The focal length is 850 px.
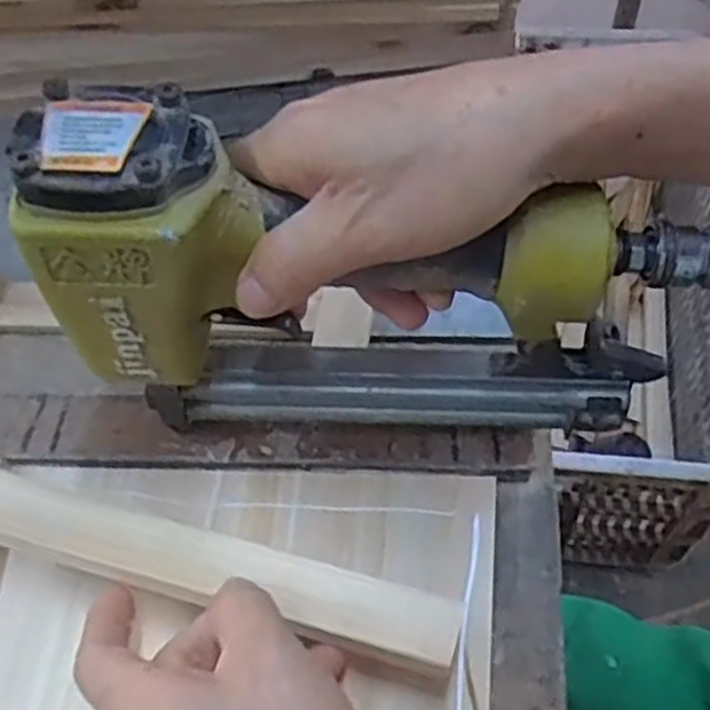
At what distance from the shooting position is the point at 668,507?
0.868 m

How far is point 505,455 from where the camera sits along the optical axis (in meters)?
0.383

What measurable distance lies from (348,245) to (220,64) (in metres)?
0.297

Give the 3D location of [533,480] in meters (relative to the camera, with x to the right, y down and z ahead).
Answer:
(0.081, 0.057, 0.390)

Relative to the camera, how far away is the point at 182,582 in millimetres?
336

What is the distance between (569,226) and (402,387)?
11.3cm

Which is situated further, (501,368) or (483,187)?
(501,368)

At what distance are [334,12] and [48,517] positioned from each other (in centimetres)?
29.6

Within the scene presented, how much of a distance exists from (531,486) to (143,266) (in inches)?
8.20

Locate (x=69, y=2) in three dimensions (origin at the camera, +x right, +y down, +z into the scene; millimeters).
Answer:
(-155, -191, 458)

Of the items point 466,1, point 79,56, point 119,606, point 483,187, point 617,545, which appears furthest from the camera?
point 617,545

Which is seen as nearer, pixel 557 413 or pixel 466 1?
pixel 557 413

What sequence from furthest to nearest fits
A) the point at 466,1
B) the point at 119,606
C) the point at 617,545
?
the point at 617,545
the point at 466,1
the point at 119,606

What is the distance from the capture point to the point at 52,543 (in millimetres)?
346

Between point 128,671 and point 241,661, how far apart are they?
0.132 ft

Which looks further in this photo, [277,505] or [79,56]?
[79,56]

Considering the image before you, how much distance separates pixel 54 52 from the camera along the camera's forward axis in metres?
0.494

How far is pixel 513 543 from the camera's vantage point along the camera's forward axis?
37.8 centimetres

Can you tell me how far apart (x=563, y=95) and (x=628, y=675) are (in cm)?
32.0

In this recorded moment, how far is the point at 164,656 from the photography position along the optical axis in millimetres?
325

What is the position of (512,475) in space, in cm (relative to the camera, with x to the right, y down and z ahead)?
(7.1, 5.4, 38.6)

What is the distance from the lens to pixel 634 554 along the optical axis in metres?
1.017

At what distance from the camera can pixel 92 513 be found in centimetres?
35.6
